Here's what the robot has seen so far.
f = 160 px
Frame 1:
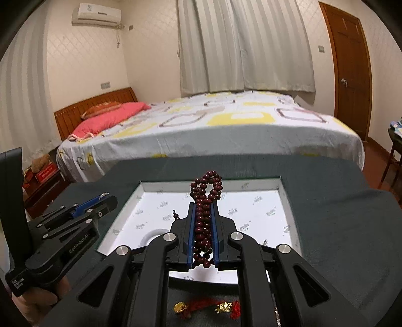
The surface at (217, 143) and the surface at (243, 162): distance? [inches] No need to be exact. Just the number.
5
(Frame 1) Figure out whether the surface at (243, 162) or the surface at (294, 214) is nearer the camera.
surface at (294, 214)
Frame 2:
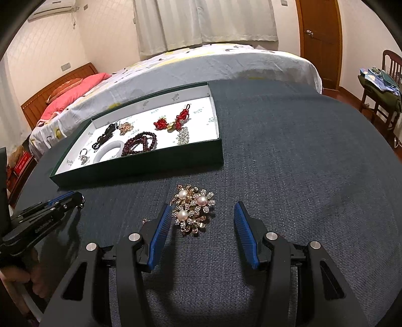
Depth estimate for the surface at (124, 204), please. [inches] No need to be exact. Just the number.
6
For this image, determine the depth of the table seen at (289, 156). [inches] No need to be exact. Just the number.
6
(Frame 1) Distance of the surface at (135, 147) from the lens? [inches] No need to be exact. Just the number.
25
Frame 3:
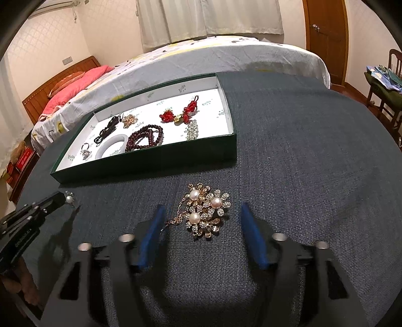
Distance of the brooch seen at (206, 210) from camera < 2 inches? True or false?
False.
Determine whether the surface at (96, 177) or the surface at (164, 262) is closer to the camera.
surface at (164, 262)
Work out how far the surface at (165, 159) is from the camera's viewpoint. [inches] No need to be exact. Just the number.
6
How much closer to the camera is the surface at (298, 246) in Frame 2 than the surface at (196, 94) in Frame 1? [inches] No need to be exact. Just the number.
67
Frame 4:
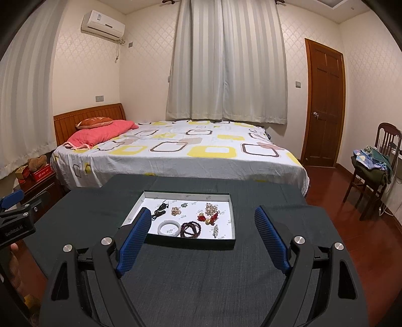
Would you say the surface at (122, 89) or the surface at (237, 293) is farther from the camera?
surface at (122, 89)
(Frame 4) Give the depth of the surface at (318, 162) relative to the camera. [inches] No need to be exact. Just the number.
79
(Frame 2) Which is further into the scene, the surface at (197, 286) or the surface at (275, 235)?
surface at (197, 286)
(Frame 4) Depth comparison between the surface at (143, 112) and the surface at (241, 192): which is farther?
surface at (143, 112)
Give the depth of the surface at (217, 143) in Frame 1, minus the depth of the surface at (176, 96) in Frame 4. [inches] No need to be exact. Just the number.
-55
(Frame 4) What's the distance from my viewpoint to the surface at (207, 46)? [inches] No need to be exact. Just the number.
62
